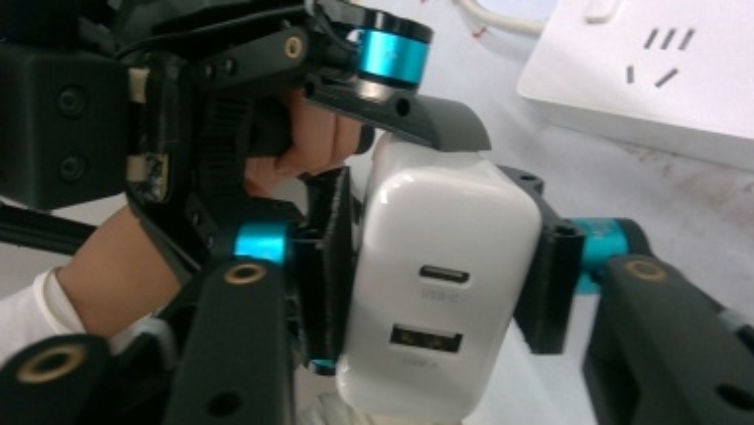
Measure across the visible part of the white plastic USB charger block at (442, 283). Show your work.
Actual size ≈ 2.7 cm
Endpoints: (357, 269), (516, 297)
Size in the image = √((516 − 357)² + (297 − 269)²) = 161 px
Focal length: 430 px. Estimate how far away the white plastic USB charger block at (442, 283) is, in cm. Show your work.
Distance = focal length × actual size / size in the image = 430 × 2.7 / 161 = 7.2 cm
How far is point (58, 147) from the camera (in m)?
0.119
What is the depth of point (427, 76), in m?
0.317
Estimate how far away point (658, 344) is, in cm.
5.7
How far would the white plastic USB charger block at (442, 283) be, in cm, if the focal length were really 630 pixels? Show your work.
Distance = focal length × actual size / size in the image = 630 × 2.7 / 161 = 10.6 cm
